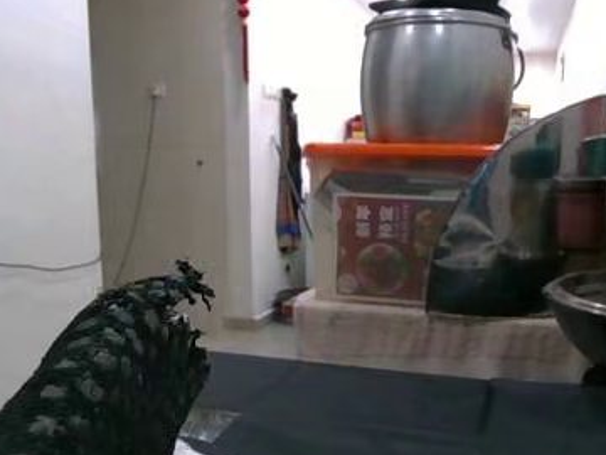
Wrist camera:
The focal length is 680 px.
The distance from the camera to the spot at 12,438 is 6.4 cm.
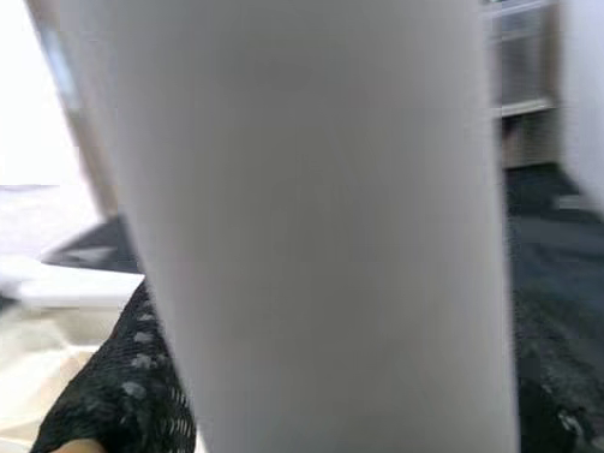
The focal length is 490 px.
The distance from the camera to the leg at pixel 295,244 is 5.3 cm.
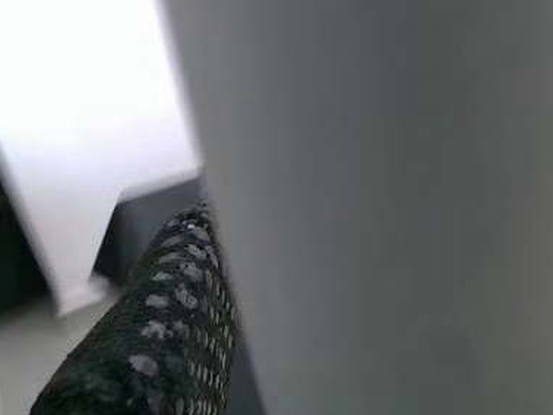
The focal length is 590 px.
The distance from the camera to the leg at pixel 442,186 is 5.1 cm.
